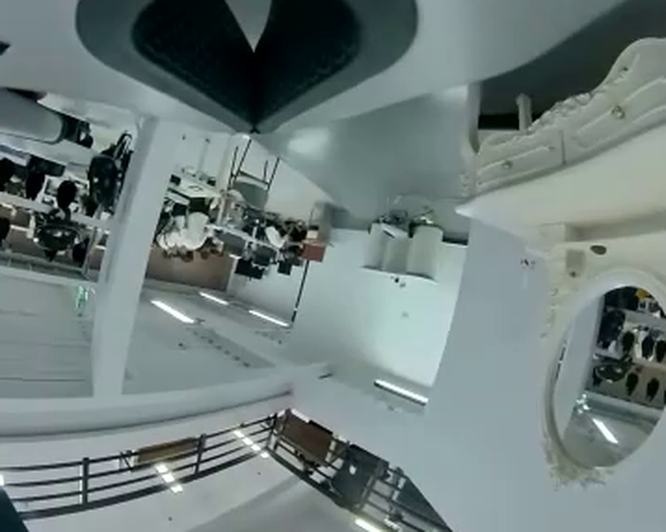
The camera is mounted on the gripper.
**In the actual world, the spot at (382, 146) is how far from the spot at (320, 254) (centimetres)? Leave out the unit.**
319

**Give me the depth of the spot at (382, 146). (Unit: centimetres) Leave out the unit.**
224

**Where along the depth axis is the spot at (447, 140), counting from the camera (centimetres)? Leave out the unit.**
197

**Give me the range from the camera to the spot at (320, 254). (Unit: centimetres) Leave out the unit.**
528

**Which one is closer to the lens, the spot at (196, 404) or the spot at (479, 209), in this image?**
spot at (479, 209)

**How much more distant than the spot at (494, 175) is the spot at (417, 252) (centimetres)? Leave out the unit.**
312

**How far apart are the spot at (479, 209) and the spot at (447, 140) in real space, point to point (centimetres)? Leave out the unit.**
114

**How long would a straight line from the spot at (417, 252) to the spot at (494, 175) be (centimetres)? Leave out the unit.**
319

